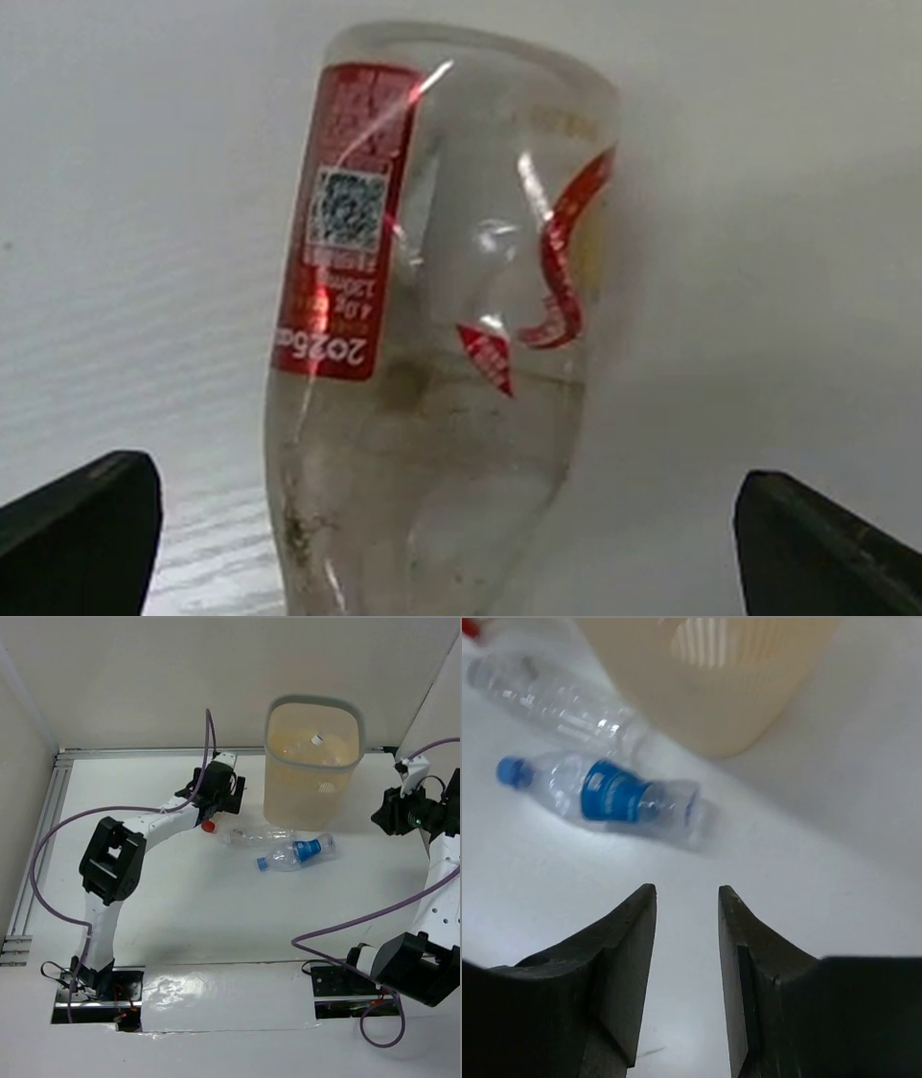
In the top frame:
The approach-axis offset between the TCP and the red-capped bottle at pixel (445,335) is 1.6 inches.
